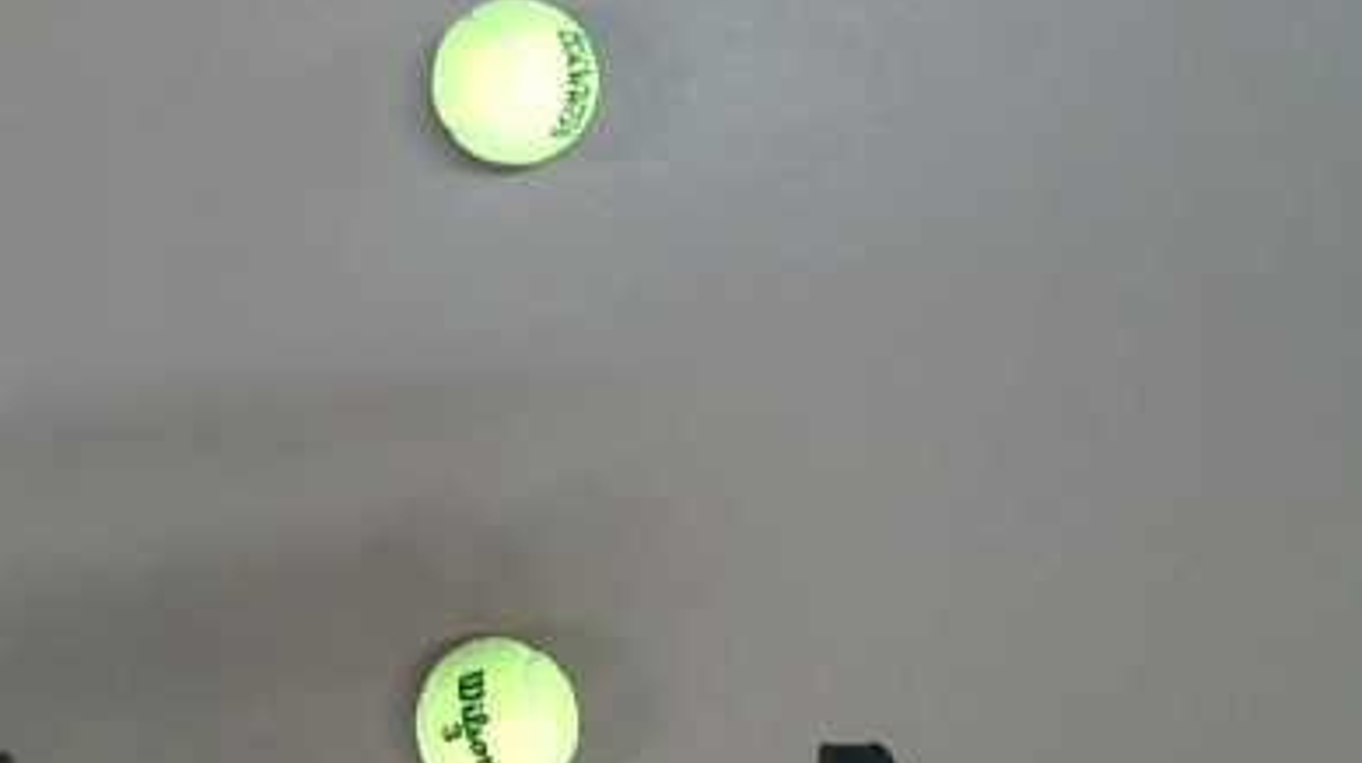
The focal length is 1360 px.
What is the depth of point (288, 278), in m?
0.588
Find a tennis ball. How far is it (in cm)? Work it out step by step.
Position in the image: (512, 71)
Opposite edges: (457, 21), (574, 138)
Size in the image = sqrt((574 - 457)^2 + (138 - 21)^2) = 165 px
Physical size: about 6.5 cm
Distance = focal length * physical size / size in the image = 1360 * 6.5 / 165 = 53.6 cm
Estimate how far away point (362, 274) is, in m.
0.588
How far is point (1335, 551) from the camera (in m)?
0.597
